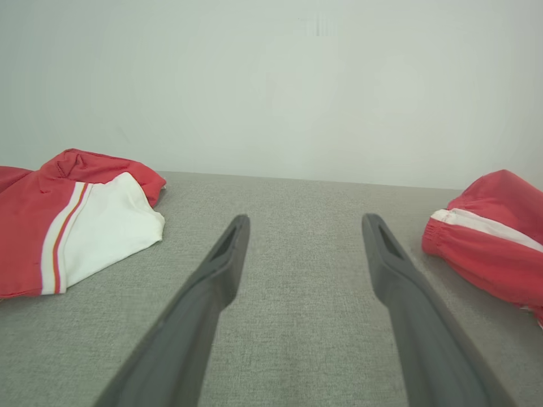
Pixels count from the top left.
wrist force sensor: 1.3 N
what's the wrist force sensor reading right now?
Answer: the wrist force sensor reads 1.3 N.
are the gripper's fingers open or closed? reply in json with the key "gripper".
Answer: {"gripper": "open"}
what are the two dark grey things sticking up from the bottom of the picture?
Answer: they're the two fingers of the gripper.
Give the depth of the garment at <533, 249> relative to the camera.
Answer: 19.6 centimetres.
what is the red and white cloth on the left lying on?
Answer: it's lying on a flat grey surface.
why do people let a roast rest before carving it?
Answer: resting lets the juices settle back into the meat so it stays moist when cut.
